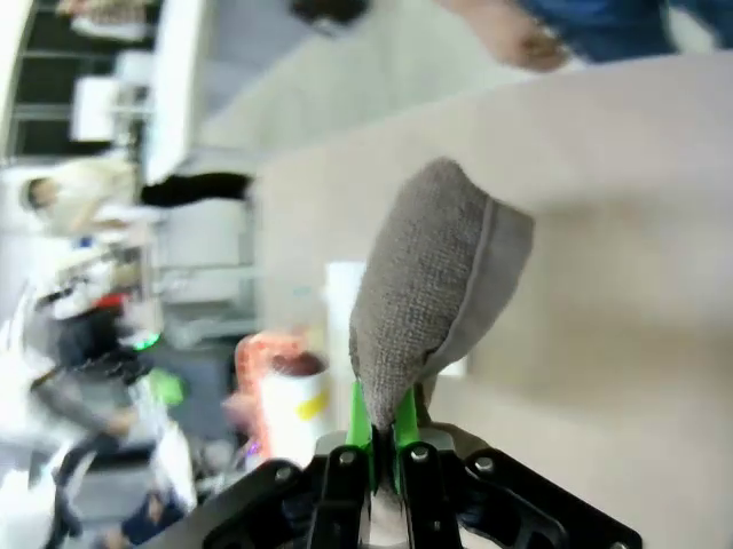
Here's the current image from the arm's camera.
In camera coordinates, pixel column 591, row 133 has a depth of 26.9 cm.
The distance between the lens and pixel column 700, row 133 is 20.2 cm.
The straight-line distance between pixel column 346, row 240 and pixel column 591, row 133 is 32.3 cm.
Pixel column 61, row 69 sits 342.1 cm from the camera.
